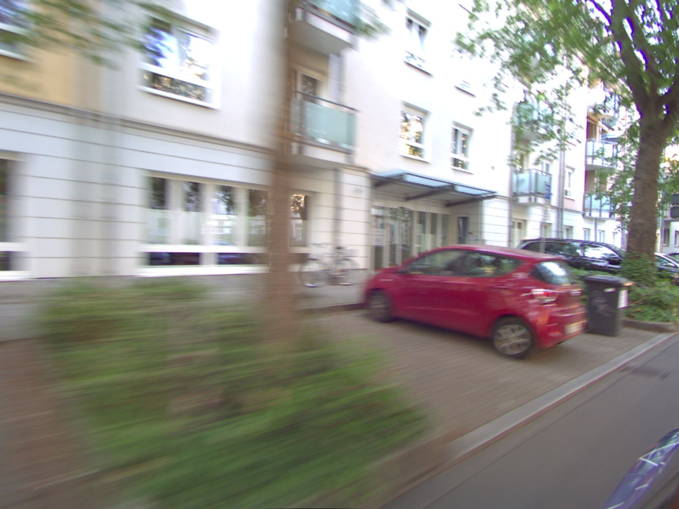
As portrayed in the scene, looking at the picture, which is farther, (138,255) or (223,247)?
(223,247)

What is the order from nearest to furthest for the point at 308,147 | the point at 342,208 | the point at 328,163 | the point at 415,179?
the point at 308,147 < the point at 328,163 < the point at 342,208 < the point at 415,179

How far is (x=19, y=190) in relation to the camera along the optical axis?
662 cm

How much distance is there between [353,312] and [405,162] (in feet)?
21.9

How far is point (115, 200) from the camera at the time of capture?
296 inches

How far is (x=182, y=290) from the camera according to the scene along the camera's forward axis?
17.0 ft

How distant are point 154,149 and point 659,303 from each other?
34.8 feet

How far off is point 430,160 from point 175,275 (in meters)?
10.8

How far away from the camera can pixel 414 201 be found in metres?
15.9

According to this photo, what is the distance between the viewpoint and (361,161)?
11890 mm

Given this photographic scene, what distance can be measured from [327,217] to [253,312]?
4.74m

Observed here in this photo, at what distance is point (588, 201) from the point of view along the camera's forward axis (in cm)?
2441

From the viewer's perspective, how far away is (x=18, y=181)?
6.61 metres

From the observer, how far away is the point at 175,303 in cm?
476

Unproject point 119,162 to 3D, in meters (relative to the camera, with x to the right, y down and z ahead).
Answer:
(-4.06, -1.63, 7.54)

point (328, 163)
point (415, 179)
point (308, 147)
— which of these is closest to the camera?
point (308, 147)

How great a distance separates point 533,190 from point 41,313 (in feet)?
58.5

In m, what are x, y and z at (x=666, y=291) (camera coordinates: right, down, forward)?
(6.74, 0.73, 9.13)

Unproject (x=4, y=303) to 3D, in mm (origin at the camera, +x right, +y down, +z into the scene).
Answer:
(-5264, 744, 6333)

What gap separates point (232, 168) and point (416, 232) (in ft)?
28.6

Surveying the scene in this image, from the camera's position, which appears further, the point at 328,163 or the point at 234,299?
the point at 328,163

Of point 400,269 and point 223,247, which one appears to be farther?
point 223,247

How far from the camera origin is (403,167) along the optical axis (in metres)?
13.2
